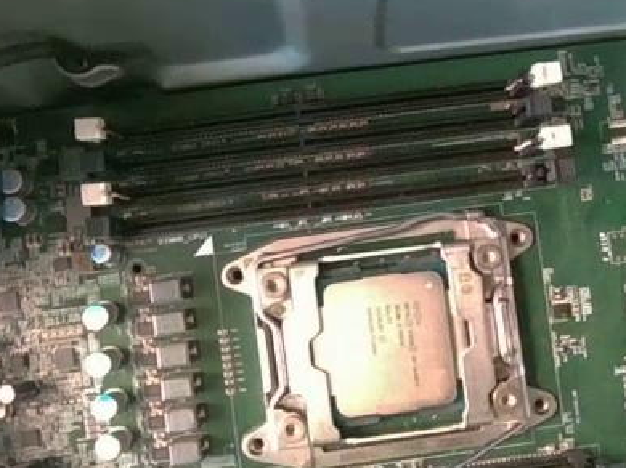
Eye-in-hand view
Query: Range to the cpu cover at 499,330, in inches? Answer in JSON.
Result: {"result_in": 7.8}
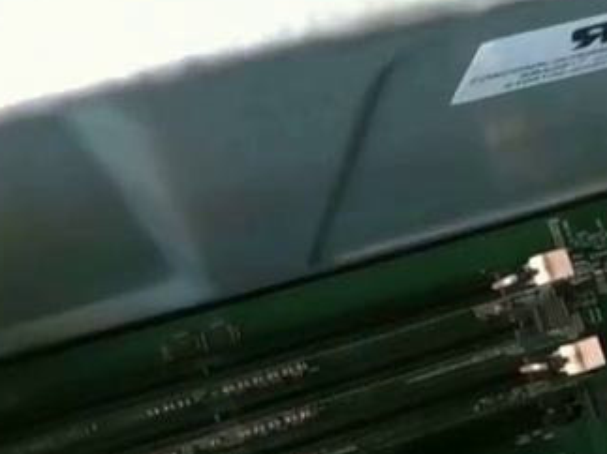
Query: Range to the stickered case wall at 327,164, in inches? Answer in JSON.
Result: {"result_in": 3.6}
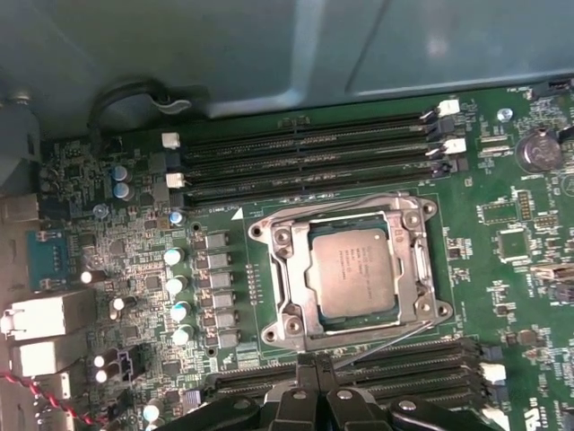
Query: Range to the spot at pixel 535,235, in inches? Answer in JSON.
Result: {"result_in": 7.7}
